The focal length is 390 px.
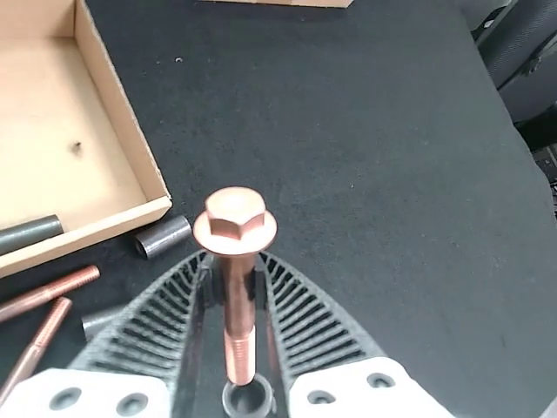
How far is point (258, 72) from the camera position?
357 millimetres

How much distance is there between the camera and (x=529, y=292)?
15.54 inches

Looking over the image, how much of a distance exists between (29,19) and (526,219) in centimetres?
49.9

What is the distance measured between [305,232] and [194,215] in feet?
0.289

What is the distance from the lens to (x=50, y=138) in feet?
0.839

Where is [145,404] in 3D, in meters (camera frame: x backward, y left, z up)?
(-0.071, 0.024, -0.035)

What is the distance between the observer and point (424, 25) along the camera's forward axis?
0.514 m

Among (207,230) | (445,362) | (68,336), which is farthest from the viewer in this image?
(445,362)

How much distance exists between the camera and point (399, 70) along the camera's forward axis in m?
0.451

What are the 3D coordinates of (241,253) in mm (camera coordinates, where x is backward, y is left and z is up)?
(-107, 10, -12)

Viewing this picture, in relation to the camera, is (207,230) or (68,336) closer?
(207,230)

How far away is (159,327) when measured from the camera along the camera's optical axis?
92 millimetres

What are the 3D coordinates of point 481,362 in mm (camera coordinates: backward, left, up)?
(-334, -171, -131)

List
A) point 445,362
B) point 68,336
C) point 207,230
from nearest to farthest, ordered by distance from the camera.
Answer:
point 207,230, point 68,336, point 445,362

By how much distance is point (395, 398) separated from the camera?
73 mm

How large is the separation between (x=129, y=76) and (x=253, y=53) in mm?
118

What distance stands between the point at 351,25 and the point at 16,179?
14.49 inches

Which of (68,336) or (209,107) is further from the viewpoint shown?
(209,107)

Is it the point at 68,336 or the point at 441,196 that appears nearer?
the point at 68,336

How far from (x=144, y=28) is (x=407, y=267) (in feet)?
0.979

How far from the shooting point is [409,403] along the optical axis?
0.072 metres

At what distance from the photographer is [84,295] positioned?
0.759 feet

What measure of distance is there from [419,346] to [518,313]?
0.132 metres
